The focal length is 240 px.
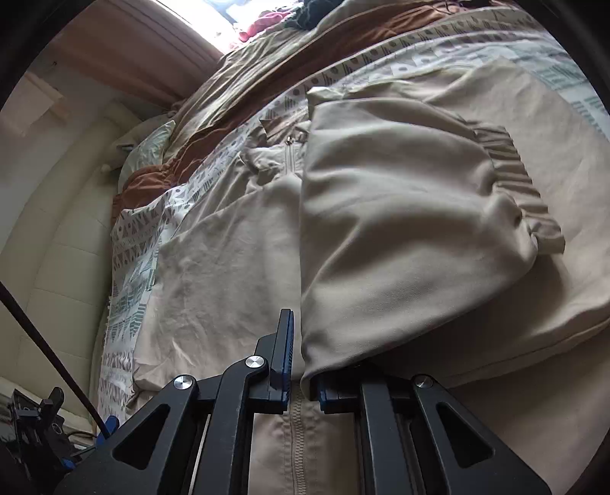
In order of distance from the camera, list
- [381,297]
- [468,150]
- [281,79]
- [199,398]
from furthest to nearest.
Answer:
[281,79]
[468,150]
[381,297]
[199,398]

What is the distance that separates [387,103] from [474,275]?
17.0 centimetres

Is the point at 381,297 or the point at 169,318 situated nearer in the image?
the point at 381,297

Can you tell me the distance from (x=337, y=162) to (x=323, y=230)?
5.7 cm

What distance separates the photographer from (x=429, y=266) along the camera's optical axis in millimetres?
97

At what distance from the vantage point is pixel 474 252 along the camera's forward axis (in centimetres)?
9.3

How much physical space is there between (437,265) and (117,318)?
0.75 m

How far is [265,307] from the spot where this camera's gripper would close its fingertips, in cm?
10.4

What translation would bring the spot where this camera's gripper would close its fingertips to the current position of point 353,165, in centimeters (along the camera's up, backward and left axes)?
(9.7, -1.8, -3.1)

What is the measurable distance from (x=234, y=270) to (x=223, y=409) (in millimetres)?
232

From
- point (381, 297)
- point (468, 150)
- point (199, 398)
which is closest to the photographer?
point (199, 398)

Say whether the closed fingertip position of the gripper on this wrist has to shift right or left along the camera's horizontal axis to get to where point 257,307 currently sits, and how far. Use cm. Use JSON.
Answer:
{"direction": "left", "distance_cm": 4.7}

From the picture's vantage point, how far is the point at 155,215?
1.899ft

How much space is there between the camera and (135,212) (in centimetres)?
59.2

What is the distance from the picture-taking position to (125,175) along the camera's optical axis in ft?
2.27

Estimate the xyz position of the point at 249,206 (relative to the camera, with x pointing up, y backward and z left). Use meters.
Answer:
(0.070, -0.321, 0.075)

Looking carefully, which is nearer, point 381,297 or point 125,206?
point 381,297

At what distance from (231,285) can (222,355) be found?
8.5 centimetres

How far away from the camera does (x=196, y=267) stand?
13.52 inches

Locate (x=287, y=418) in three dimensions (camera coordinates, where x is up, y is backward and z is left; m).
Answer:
(-0.126, -0.160, 0.013)

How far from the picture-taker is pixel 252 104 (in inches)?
21.41

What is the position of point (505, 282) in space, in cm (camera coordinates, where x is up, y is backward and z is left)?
(-1.1, -8.0, -9.0)

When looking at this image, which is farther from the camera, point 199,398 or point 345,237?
point 345,237

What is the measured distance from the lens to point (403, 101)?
170 millimetres

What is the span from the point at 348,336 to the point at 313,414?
4.16 inches

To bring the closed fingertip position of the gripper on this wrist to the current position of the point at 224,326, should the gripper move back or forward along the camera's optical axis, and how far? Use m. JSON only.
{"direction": "forward", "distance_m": 0.123}

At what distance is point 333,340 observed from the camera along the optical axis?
0.09 meters
